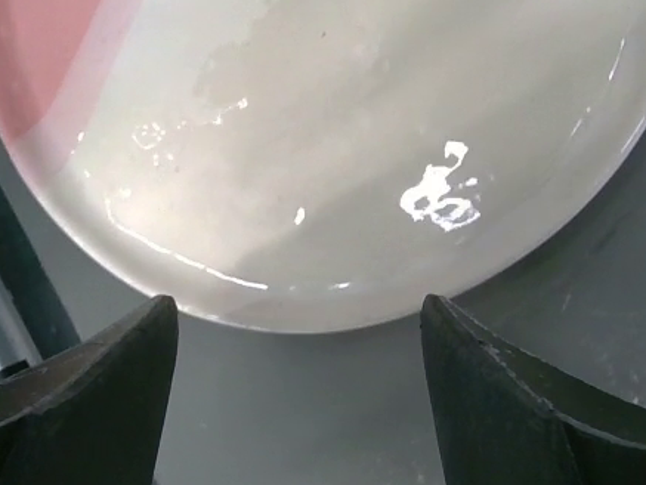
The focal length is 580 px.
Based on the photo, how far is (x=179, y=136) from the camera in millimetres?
176

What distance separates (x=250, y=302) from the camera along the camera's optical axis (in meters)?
0.177

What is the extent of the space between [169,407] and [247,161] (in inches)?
3.55

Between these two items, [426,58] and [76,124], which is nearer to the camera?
[426,58]

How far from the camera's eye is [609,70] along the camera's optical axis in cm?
14.5

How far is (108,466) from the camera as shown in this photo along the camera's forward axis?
9.8 cm

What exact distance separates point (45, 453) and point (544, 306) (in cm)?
12.8

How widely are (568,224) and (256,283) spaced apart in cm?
9.1

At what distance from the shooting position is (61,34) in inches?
7.16

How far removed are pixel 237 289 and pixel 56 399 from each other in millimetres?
99

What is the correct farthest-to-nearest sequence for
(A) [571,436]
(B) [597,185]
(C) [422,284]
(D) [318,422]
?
(D) [318,422], (C) [422,284], (B) [597,185], (A) [571,436]

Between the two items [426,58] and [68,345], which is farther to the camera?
[68,345]

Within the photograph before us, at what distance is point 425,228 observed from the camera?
163mm

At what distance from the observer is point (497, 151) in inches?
6.08

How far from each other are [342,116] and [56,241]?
0.375ft

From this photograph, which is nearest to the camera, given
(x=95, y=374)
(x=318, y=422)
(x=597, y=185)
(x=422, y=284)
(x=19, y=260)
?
(x=95, y=374)

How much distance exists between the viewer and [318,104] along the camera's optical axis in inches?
6.40

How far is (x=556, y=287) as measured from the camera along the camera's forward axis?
0.514 feet

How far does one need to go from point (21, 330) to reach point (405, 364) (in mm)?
153

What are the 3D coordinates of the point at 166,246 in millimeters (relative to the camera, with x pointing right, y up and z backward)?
(-49, -1, -182)

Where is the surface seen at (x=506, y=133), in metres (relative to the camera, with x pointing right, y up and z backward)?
(0.049, 0.029, -0.153)

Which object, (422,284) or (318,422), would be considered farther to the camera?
(318,422)

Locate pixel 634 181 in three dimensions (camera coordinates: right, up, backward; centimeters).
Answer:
(8.0, 1.6, -14.8)
